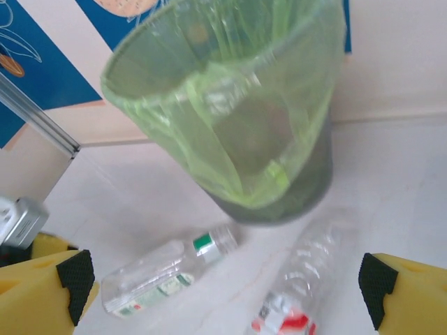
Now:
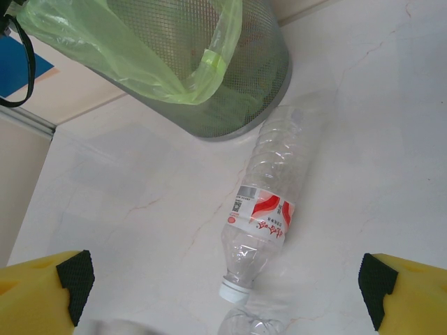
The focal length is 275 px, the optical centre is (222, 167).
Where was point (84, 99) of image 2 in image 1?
[117, 132]
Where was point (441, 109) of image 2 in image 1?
out of view
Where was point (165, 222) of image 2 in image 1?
[173, 292]
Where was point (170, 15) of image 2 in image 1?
[256, 134]
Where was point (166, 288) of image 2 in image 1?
out of view
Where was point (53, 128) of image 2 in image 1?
[76, 146]
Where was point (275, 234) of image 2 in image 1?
out of view
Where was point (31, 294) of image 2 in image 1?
on the gripper
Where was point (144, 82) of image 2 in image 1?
[210, 180]
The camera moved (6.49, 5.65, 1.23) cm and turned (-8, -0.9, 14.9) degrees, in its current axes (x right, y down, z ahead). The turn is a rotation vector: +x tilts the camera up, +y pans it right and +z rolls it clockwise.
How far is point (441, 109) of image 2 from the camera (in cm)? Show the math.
In image 1: out of view, so can't triangulate
Estimated depth ~ 28.4 cm
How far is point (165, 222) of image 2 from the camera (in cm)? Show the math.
In image 1: (173, 292)
Lens distortion: small
Without the rotation = (173, 292) rotated by (8, 0.9, -14.9) degrees = (207, 256)
Shift in x = 207 - 165 = 42 px
Pixels from centre = 207 - 222 = -15 px
Depth = (focal length * move right - pixels from centre * move ahead) / shift = (275 * 6.49 - (-15) * 1.23) / 42 = (1784.75 - (-18.45)) / 42 = 1803.2 / 42 = 42.9 cm
